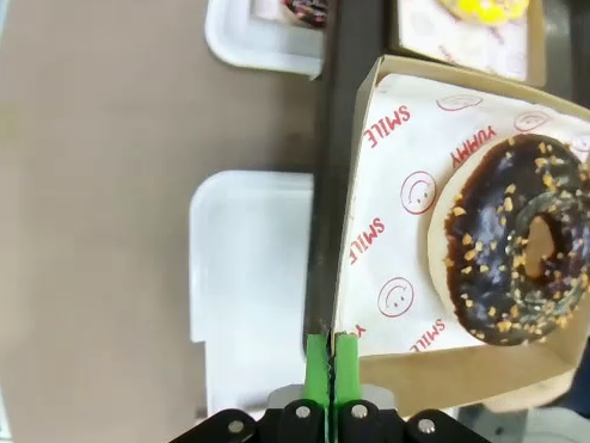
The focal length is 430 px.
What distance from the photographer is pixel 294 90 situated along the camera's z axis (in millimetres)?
468

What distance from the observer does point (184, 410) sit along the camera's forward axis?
474 mm

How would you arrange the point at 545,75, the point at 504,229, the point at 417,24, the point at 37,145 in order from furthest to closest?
the point at 37,145 > the point at 545,75 > the point at 417,24 > the point at 504,229

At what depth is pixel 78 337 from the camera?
0.438 m

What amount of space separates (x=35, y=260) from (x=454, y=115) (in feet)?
1.457

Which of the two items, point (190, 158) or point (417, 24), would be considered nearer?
point (417, 24)

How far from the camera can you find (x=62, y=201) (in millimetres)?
422

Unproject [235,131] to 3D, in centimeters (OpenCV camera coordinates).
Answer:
(-6.4, -9.7, 45.8)

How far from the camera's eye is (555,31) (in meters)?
0.308

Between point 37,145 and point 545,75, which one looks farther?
point 37,145

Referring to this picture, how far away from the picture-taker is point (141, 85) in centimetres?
42.9

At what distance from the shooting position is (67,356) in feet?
1.431

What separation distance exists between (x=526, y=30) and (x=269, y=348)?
1.373ft

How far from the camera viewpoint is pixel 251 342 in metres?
0.479

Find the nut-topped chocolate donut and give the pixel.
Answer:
(521, 238)

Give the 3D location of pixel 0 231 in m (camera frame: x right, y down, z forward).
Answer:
(-0.331, 0.006, 0.406)

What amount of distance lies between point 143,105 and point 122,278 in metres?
0.187

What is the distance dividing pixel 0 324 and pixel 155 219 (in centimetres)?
23.3

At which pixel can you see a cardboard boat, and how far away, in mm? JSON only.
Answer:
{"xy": [382, 186], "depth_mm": 161}
